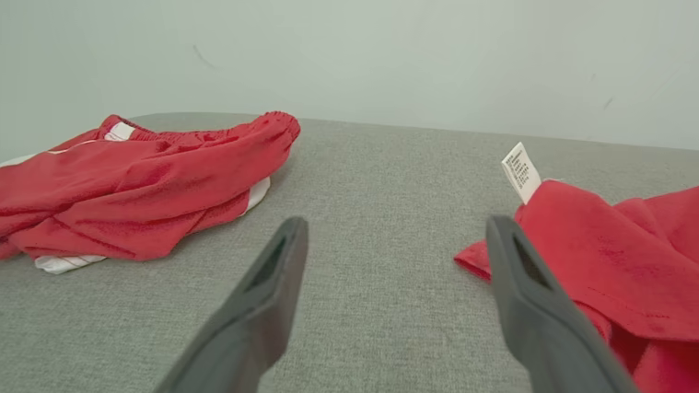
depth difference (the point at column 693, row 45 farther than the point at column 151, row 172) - 26.6 centimeters
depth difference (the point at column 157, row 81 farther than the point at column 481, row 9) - 9.5 centimeters
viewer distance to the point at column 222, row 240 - 28.0 centimeters
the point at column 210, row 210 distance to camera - 27.7 centimeters
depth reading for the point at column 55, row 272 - 26.1 centimeters
